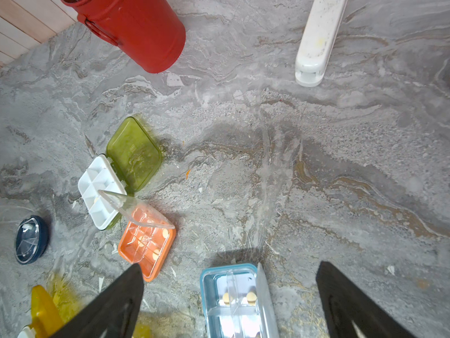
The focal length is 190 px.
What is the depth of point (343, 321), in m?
0.08
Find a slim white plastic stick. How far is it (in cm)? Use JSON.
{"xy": [326, 14], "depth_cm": 18.3}
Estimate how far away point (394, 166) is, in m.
0.18
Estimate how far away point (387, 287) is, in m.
0.16
